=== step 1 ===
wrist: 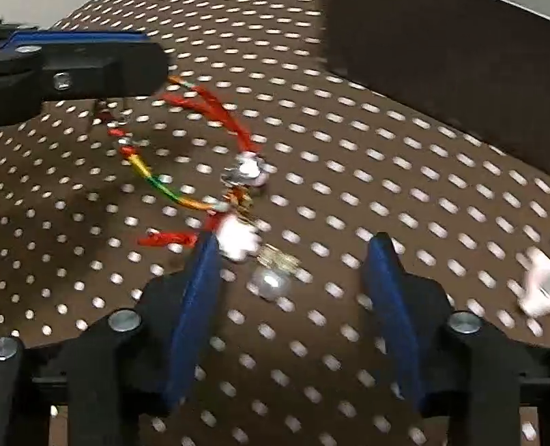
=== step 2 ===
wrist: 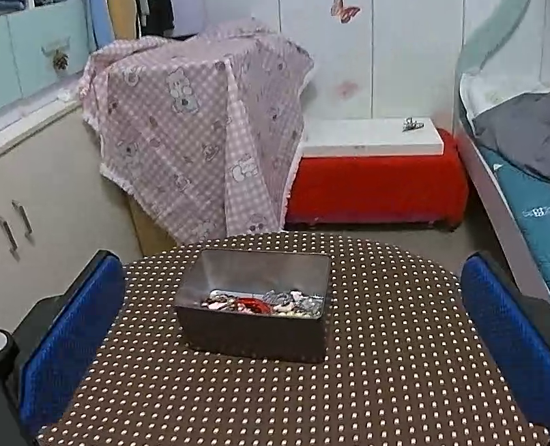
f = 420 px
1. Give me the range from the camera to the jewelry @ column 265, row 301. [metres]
Its depth is about 0.468 m.
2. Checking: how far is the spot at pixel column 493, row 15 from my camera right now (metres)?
Roughly 1.429 m from the viewpoint.
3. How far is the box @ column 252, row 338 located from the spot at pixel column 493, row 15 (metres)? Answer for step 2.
They're about 1.688 m apart.
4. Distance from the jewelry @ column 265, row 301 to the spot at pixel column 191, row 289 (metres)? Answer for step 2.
Approximately 0.085 m.
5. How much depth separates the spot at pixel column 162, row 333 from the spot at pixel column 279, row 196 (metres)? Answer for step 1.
It's 0.074 m farther away.
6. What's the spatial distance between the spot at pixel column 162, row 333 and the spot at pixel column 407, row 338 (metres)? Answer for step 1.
About 0.050 m, straight-line.
